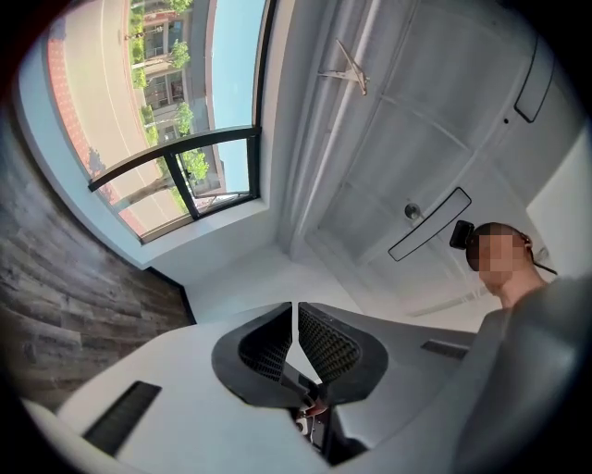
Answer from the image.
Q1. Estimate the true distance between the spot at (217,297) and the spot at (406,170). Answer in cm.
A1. 317.2 cm

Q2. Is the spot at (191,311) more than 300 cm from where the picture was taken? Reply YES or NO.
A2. NO

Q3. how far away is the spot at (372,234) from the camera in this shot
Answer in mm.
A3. 2267 mm

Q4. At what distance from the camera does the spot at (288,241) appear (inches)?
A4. 86.8 in

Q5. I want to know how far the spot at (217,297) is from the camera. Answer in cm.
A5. 184.3 cm

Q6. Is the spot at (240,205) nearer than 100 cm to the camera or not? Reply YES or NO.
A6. NO

